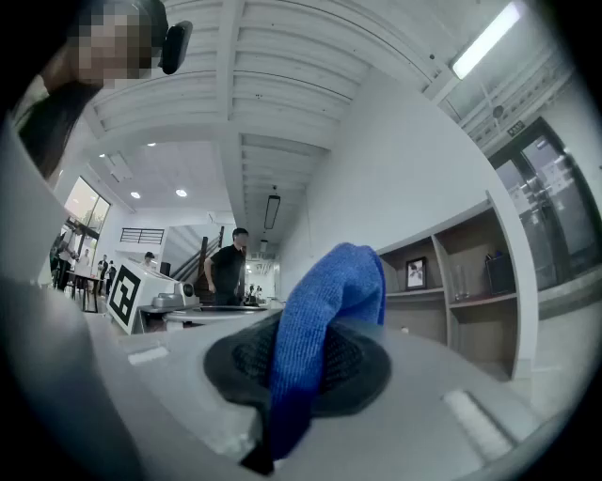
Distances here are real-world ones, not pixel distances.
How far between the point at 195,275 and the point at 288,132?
409.3cm

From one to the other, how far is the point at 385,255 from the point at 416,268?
0.176m

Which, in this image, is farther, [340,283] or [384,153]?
[384,153]

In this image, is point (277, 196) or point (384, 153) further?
point (277, 196)

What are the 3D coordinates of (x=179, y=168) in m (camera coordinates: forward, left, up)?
(1.752, 2.039, 1.189)

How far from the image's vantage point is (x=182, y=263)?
2.981m

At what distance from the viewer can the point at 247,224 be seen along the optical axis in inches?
138.79

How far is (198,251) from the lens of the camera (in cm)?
377.4

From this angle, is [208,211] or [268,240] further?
[268,240]

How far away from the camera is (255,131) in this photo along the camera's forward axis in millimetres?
1325

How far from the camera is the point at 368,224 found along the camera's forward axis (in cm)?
101.8

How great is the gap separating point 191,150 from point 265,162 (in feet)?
3.760

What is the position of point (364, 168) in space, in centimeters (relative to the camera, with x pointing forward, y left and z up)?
(105.3, -51.6, 60.0)

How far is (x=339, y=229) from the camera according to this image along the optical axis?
4.670 ft

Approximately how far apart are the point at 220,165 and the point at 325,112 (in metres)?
1.714

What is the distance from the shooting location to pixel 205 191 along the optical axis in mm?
2338

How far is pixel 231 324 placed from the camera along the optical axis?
0.073 meters
